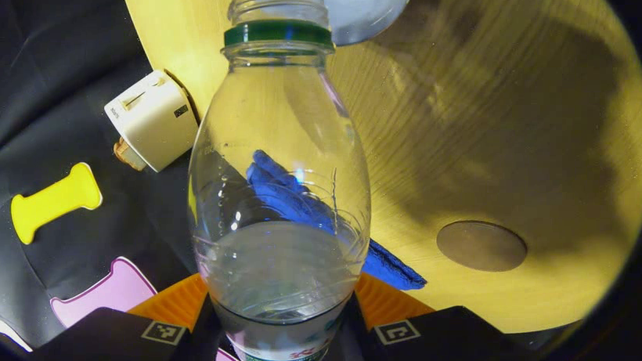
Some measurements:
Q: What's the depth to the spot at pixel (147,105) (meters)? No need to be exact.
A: Around 0.36m
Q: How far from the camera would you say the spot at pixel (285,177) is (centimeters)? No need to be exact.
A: Around 7cm
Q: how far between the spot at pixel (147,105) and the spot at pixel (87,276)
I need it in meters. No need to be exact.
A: Around 0.43m
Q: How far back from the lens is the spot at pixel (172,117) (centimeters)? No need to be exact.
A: Around 41cm
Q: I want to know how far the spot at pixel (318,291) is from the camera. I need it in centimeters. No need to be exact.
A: Around 9cm
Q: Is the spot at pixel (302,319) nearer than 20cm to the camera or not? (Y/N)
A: Y
